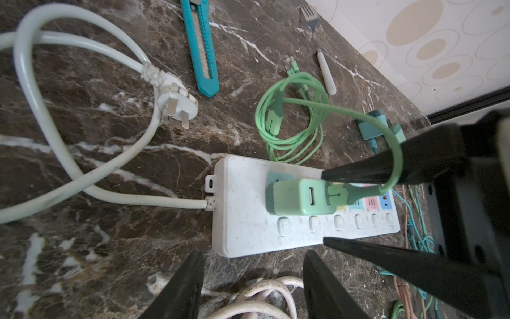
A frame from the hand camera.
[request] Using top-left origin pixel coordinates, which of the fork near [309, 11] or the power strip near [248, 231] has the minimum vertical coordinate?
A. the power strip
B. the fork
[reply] B. the fork
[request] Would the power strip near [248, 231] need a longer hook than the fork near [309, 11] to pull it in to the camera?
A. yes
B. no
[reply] B. no
